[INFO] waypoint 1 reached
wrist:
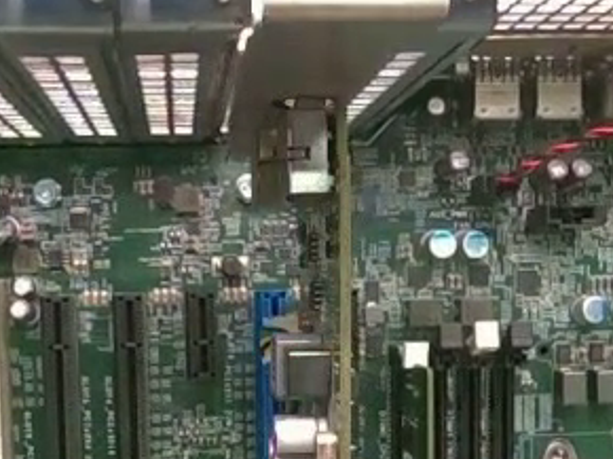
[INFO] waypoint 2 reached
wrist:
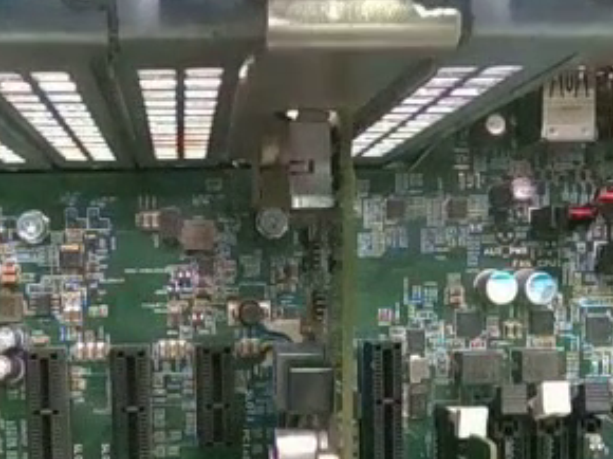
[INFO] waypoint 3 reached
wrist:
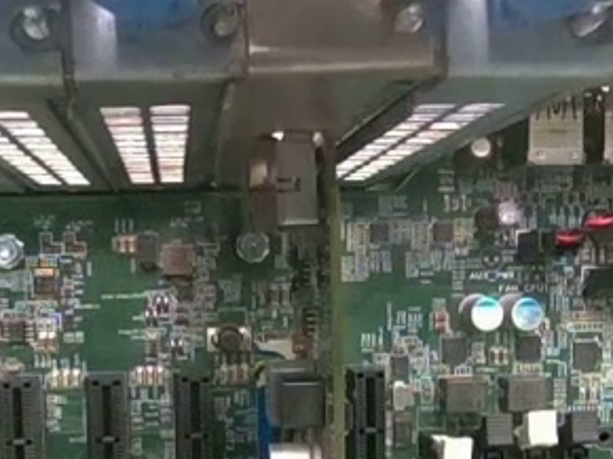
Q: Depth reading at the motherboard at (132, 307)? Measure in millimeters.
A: Approx. 196 millimeters.
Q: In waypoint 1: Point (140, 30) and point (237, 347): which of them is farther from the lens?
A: Point (237, 347).
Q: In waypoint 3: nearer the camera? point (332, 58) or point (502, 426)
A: Point (332, 58).
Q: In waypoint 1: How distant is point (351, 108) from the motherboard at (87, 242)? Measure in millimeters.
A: Approx. 86 millimeters.
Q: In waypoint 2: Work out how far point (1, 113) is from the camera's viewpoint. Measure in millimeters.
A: Approx. 134 millimeters.
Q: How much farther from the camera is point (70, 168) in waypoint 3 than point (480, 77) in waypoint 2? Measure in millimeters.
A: 33 millimeters.
